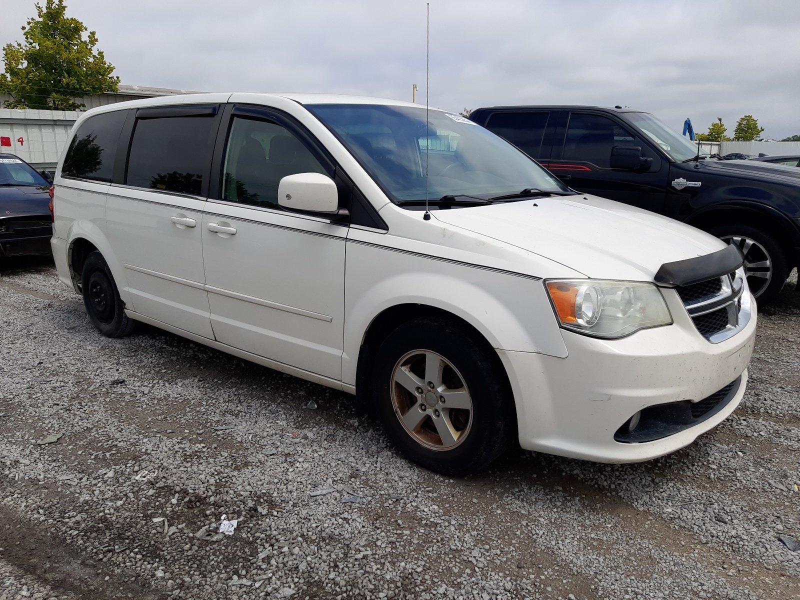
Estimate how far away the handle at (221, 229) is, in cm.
316.5
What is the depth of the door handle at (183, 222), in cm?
339.1
